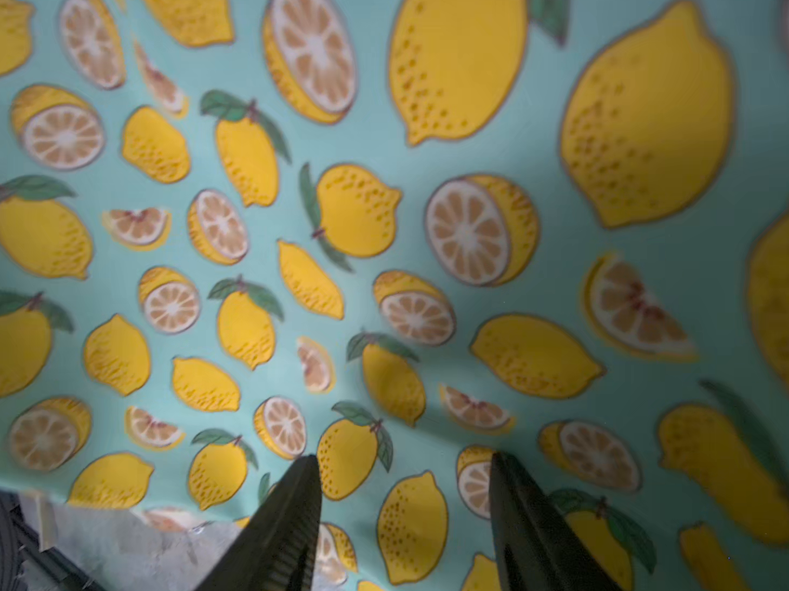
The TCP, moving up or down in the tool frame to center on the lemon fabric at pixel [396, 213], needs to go 6 cm up.
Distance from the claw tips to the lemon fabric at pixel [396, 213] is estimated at 6 cm.
